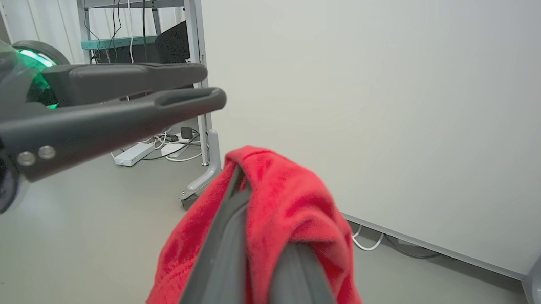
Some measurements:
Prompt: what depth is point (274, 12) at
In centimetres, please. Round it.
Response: 64 centimetres

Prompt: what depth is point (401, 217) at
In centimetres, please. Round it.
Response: 69 centimetres

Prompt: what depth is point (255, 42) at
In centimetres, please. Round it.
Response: 70 centimetres

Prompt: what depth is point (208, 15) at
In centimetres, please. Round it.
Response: 74 centimetres

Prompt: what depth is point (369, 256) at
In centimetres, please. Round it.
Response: 74 centimetres

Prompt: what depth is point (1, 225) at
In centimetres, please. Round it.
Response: 81 centimetres

